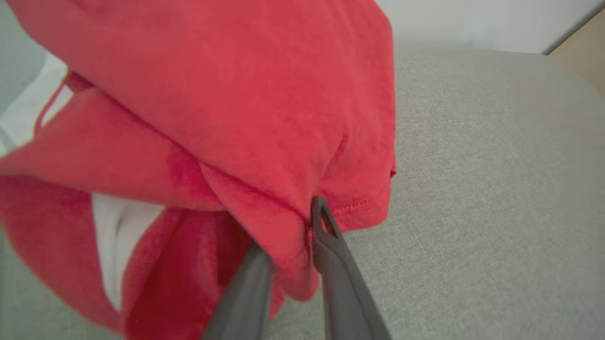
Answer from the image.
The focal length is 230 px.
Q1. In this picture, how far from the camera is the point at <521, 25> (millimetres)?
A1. 449 mm

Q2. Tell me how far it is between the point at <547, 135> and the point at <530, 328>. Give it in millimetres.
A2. 206 mm

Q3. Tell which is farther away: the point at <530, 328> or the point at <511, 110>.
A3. the point at <511, 110>

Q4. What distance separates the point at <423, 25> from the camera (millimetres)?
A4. 397 mm

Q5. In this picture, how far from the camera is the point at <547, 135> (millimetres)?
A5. 227 mm

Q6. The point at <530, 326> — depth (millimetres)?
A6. 136 mm

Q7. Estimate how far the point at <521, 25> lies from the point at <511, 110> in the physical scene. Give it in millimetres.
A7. 415 mm

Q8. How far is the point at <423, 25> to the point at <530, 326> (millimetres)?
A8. 466 mm

